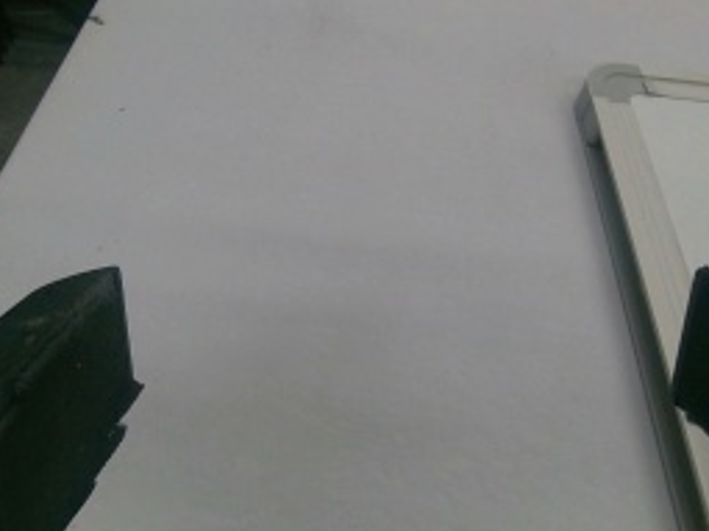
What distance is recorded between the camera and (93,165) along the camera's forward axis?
211 mm

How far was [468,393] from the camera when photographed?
6.82 inches

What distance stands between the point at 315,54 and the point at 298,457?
17.7 centimetres

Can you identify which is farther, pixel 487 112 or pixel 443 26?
pixel 443 26

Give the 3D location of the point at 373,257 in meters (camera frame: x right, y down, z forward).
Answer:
(0.006, -0.003, 0.199)

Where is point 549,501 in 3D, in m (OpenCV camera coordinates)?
(0.051, 0.062, 0.157)

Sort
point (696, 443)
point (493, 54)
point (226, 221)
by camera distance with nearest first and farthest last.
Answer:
point (696, 443), point (226, 221), point (493, 54)

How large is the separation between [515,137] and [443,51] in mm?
60

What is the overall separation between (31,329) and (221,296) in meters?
0.11

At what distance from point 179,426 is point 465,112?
6.57 inches

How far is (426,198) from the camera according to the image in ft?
0.71

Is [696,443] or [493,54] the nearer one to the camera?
[696,443]

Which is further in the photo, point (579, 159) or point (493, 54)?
point (493, 54)

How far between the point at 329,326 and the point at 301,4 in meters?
0.18

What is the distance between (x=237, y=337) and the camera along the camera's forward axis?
6.93 inches

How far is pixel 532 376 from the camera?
17.9 centimetres

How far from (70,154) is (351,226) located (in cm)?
10.4

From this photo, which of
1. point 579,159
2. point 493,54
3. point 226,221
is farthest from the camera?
point 493,54

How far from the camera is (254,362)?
0.564 feet

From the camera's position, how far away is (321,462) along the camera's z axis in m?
0.16

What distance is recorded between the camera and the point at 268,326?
0.588 feet

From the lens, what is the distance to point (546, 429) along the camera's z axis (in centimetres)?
16.9

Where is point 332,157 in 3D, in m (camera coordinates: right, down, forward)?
(-0.008, -0.040, 0.225)
